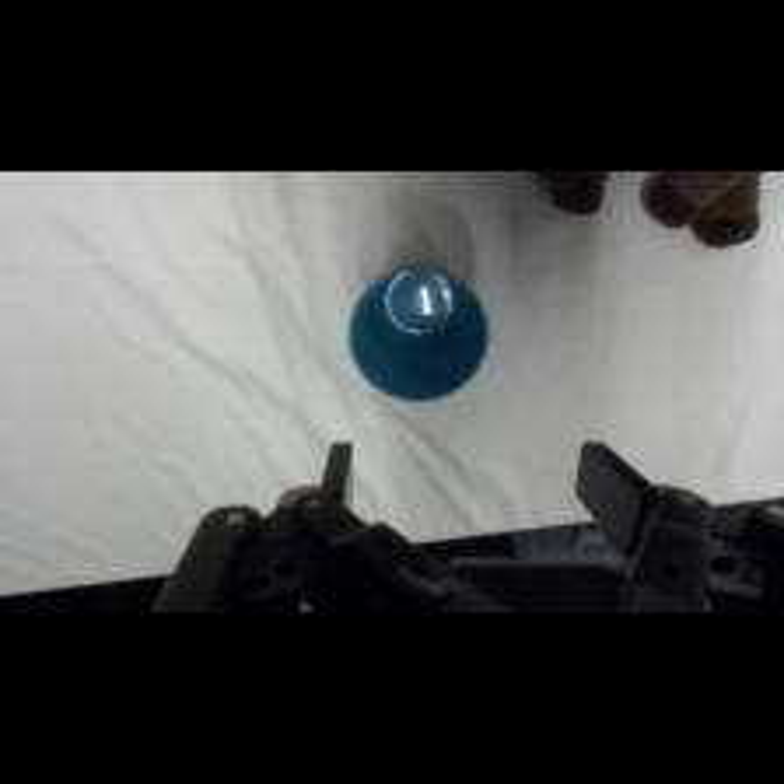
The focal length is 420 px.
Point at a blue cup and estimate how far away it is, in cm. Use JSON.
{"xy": [414, 337], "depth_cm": 31.4}
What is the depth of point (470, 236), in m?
0.29
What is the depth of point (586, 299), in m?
0.30
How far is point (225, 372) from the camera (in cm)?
35.2
